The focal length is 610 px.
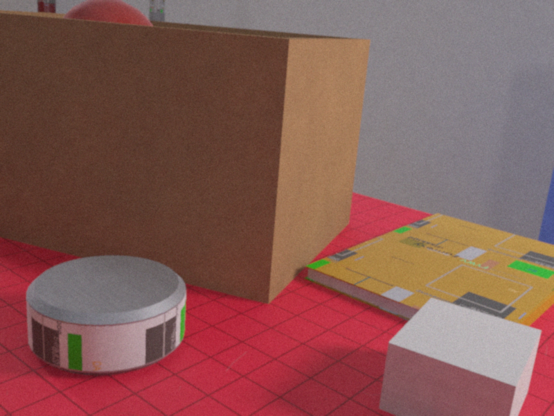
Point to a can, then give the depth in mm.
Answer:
(105, 314), 303 mm

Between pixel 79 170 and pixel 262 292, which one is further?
pixel 79 170

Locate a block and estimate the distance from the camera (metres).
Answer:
(458,364), 0.279 metres

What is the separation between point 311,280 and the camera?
44.6 cm

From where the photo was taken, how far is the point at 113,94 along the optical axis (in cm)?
41.2

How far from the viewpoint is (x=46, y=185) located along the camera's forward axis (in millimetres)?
453

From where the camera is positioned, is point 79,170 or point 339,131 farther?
point 339,131

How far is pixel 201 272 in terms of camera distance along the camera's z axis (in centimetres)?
42.0

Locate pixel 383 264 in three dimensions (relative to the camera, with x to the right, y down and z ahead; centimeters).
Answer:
(8.0, 4.3, 46.2)

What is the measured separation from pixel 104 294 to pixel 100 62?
168 millimetres

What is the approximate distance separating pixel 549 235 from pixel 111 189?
2.010m

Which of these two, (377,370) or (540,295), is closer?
(377,370)

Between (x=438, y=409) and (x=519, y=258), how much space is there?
24.8cm

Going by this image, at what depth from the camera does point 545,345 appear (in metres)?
0.380

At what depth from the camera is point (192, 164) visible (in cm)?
40.2

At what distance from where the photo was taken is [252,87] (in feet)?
1.222

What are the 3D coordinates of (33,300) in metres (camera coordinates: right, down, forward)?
(-0.125, 0.048, 0.315)

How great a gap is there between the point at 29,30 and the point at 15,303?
0.615 feet

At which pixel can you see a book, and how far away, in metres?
[444,270], 0.459 metres

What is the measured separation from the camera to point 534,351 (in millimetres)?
312
